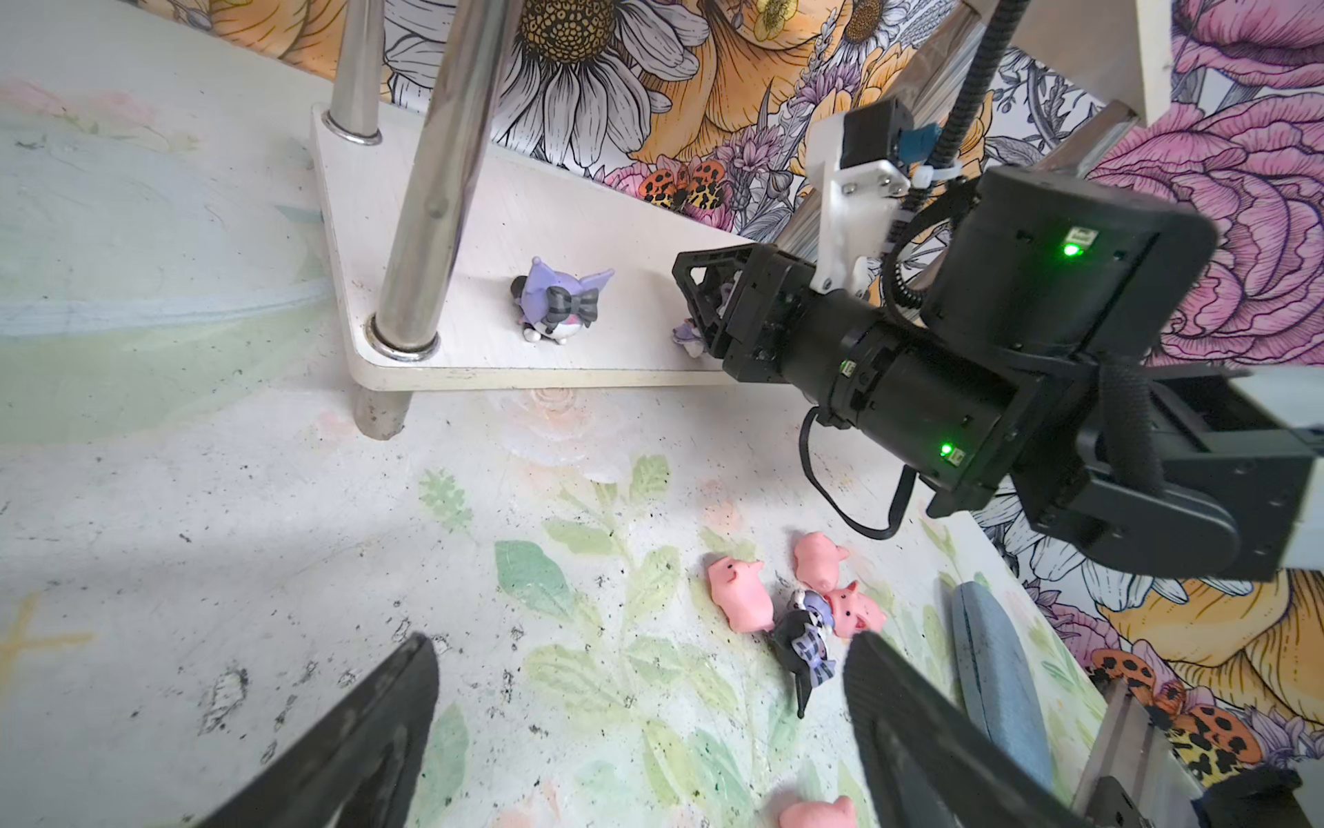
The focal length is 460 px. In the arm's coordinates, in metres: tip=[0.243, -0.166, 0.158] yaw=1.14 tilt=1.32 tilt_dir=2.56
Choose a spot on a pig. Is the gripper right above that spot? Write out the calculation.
Pig: pixel (742, 599)
Where the gripper would land: (447, 793)
Offset right in the picture ~ 0.147 m
Offset up in the picture ~ 0.096 m
Picture right, in the arm's axes = (cos(yaw), sin(yaw)) = (cos(1.14), sin(1.14)) = (0.418, 0.909)
Picture up, in the arm's axes = (-sin(yaw), cos(yaw)) = (-0.909, 0.418)
Move = offset right * picture right + offset up * picture up = 0.147 * (0.418, 0.909) + 0.096 * (-0.909, 0.418) = (-0.026, 0.174) m
New position = tip + move = (0.243, -0.166) + (-0.026, 0.174) = (0.217, 0.008) m
Length of the move = sqrt((-0.026)**2 + 0.174**2) = 0.176 m
Lined up (within 0.02 m)? 0.176 >= 0.02, so no
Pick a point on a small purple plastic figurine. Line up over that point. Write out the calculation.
Small purple plastic figurine: pixel (554, 297)
Where the gripper would land: (447, 793)
Offset right in the picture ~ -0.026 m, ignoring height (the point only appears right of the landing spot because of the viewpoint)
Offset up in the picture ~ 0.165 m
Picture right, in the arm's axes = (cos(yaw), sin(yaw)) = (cos(1.14), sin(1.14)) = (0.418, 0.909)
Picture up, in the arm's axes = (-sin(yaw), cos(yaw)) = (-0.909, 0.418)
Move = offset right * picture right + offset up * picture up = -0.026 * (0.418, 0.909) + 0.165 * (-0.909, 0.418) = (-0.161, 0.045) m
New position = tip + move = (0.243, -0.166) + (-0.161, 0.045) = (0.082, -0.121) m
Length of the move = sqrt((-0.161)**2 + 0.045**2) = 0.167 m
Lined up before moving (within 0.02 m)? 0.167 >= 0.02, so no
